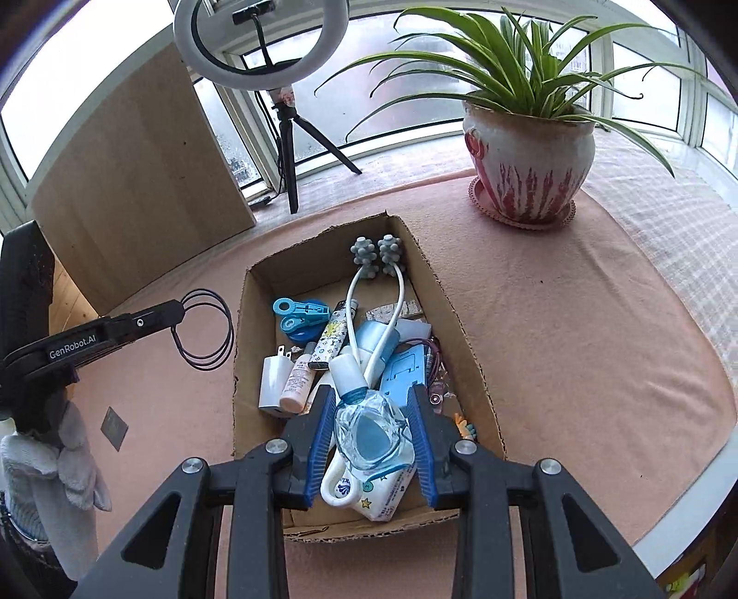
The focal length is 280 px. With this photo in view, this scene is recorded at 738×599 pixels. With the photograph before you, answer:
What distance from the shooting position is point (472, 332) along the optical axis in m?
0.23

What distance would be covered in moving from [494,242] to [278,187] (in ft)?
1.39

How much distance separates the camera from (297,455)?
0.241ft

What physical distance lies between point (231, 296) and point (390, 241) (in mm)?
232

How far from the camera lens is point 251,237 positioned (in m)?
0.43

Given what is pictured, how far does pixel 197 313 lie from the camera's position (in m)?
0.35

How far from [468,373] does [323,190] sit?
41.6 cm

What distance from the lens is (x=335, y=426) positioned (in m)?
0.11

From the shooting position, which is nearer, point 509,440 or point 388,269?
point 509,440

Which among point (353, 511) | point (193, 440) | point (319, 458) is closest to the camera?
point (319, 458)

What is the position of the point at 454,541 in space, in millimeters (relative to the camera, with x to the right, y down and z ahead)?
(57, 155, 144)

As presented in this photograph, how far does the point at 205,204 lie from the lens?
403 millimetres

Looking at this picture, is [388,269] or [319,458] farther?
[388,269]

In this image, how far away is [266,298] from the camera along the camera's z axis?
0.946 ft

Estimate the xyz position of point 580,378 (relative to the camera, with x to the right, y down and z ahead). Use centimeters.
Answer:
(17.2, 5.0, 18.3)

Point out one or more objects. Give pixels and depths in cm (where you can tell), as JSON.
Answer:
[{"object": "pale pink bottle", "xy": [297, 382], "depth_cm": 20.7}, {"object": "patterned lighter", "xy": [336, 333], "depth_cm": 23.4}, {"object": "potted plant", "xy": [530, 161], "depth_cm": 20.2}, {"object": "coiled black cable", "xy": [207, 330]}, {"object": "white charger plug", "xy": [272, 382], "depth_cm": 21.2}, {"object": "open cardboard box", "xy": [466, 332]}]

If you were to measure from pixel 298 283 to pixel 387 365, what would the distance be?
5.59 inches

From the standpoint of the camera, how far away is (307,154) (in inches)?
20.02
